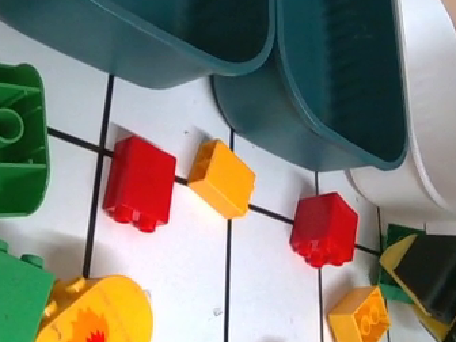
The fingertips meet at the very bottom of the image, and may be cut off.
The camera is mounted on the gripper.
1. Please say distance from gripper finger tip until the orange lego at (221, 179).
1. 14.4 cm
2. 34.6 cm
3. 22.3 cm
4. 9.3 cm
3
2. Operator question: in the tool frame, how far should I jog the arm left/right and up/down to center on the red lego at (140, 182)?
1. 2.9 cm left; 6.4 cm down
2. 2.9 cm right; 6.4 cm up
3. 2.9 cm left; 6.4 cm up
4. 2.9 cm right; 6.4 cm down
1
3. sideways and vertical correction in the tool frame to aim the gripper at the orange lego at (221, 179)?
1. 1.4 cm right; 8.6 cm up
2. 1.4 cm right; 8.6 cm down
2
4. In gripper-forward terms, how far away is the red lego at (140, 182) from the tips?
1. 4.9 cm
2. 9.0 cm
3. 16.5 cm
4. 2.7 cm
3
